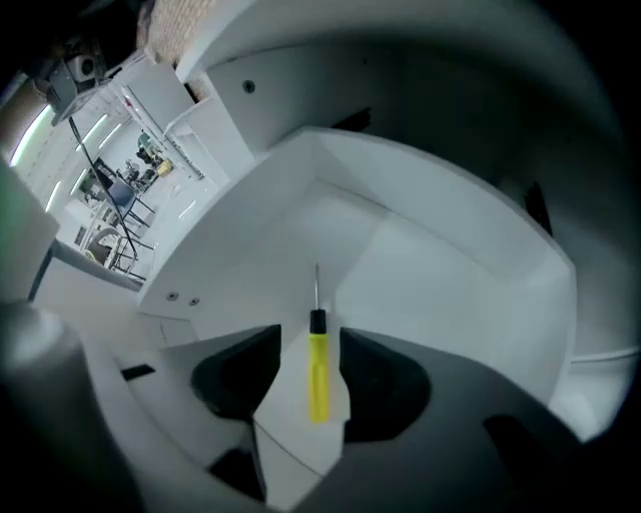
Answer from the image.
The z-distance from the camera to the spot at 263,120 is 12.1 cm.
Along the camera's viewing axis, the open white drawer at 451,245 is 13.4 cm out.
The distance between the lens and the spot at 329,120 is 17.5 cm.
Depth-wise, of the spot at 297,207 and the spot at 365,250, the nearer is the spot at 365,250.
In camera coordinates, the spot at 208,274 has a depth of 15.5 cm.
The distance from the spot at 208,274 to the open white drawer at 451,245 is 27.7 cm.
